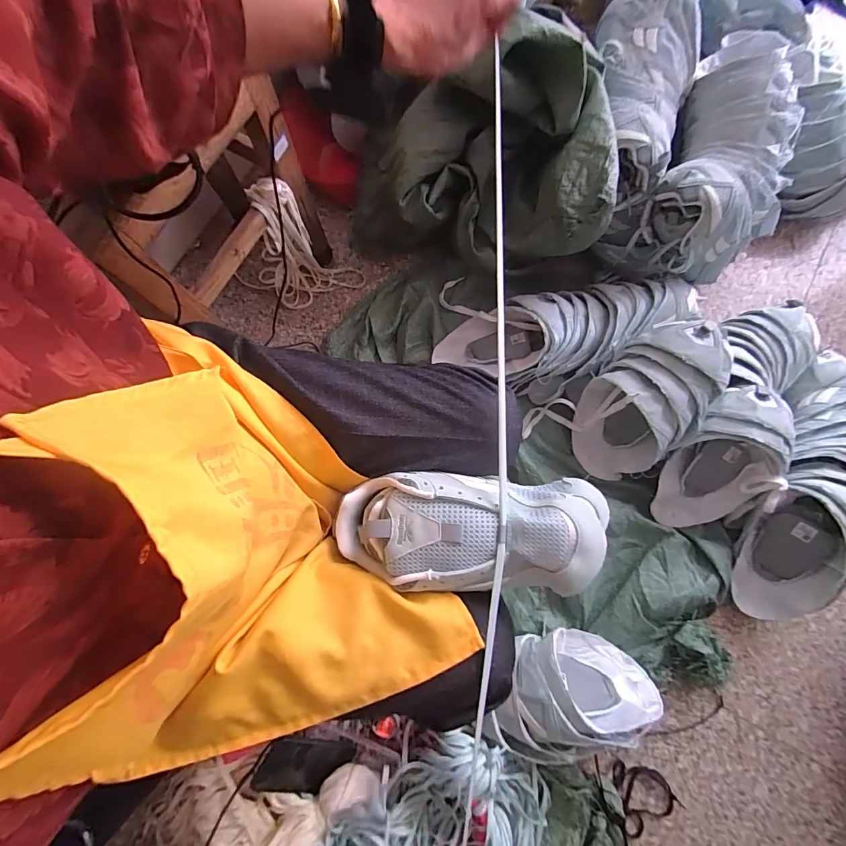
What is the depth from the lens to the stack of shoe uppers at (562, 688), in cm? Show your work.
Opposite edges: (487, 715), (663, 714)
True size across the view ≈ 27.3 cm
Apparent size = √((663 − 487)² + (715 − 714)²) = 176 px
Focal length ≈ 410 px
Distance = focal length × true size ÷ apparent size = 410 × 27.3 ÷ 176 = 63.6 cm
